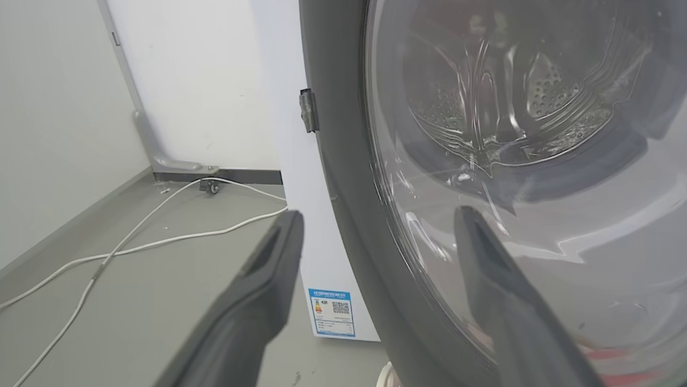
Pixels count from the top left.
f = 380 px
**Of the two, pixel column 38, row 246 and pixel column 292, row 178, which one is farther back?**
pixel column 38, row 246

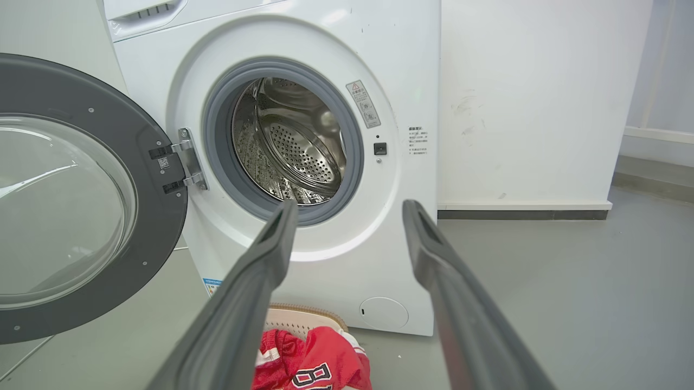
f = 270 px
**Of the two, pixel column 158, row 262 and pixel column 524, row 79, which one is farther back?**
pixel column 524, row 79

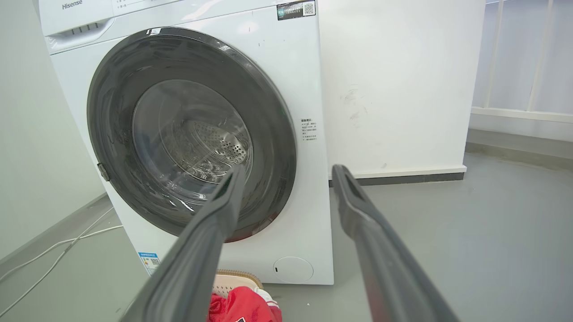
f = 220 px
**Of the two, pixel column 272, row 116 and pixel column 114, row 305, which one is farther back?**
pixel column 114, row 305

